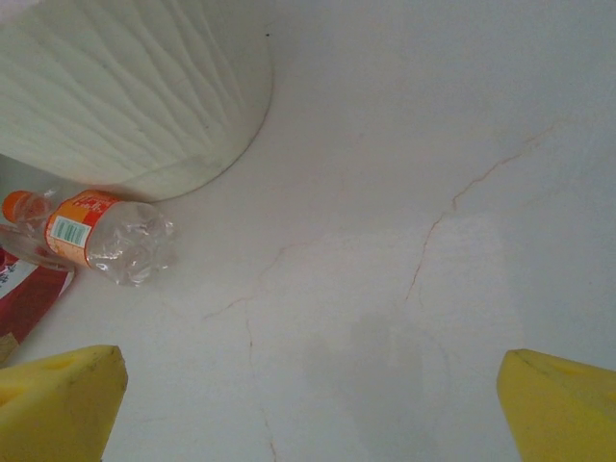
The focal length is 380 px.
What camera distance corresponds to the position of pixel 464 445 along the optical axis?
24.8cm

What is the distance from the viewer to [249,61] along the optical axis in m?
0.276

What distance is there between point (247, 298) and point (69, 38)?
7.91 inches

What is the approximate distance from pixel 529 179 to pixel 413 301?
12.9 centimetres

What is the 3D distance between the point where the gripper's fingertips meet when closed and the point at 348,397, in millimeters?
195

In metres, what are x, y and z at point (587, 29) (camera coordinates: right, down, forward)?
(0.231, -0.165, 0.308)

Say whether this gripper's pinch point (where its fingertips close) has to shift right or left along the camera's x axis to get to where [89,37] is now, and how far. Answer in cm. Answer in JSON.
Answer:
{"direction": "left", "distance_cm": 9.6}

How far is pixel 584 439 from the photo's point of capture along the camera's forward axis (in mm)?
67

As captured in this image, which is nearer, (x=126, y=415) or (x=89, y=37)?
(x=89, y=37)

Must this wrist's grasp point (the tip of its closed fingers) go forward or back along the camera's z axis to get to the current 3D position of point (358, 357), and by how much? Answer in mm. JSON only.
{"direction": "forward", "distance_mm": 179}

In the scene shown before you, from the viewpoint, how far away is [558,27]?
31.2cm

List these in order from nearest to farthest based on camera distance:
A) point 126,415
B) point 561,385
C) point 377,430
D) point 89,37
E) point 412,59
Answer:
1. point 561,385
2. point 89,37
3. point 377,430
4. point 126,415
5. point 412,59

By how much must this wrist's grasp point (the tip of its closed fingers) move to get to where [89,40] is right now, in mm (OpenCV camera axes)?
(-97, -117, 71)

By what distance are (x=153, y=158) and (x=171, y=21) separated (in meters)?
0.096

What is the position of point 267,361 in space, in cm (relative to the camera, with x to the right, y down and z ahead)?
(-2.9, 9.8, 28.3)

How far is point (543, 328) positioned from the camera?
258mm

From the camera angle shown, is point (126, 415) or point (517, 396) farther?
point (126, 415)

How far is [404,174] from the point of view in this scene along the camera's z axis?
30.2 centimetres

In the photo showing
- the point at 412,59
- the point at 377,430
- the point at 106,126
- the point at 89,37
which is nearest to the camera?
the point at 89,37

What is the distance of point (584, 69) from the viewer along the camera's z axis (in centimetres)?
29.9

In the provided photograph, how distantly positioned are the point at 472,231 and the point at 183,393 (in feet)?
0.821

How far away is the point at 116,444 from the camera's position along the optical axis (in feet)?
0.934

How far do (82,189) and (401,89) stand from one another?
0.952 ft

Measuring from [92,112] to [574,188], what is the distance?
323mm

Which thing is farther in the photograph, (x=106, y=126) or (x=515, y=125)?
(x=515, y=125)

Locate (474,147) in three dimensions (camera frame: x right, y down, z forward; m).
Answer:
(0.134, -0.066, 0.298)

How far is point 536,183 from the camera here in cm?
28.3
